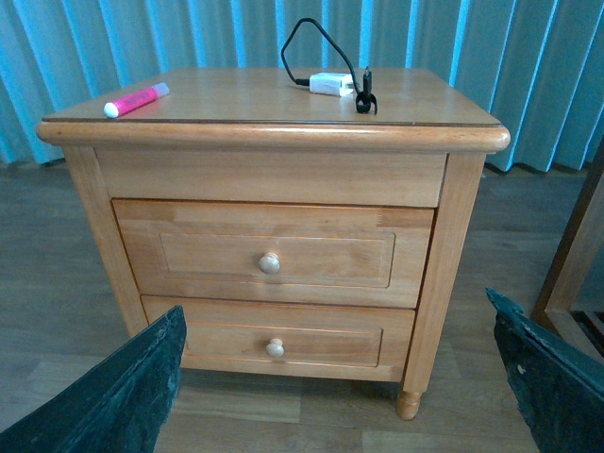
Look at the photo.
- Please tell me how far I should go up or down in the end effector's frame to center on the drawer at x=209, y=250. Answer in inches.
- 7.1in down
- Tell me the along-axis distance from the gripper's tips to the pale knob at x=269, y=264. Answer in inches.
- 11.2in
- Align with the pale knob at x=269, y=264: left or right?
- left
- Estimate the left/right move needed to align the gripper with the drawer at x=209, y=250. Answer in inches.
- 4.9in to the left
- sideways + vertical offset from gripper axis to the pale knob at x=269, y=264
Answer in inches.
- 1.9in to the left; 7.3in down
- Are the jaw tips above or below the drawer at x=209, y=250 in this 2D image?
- below
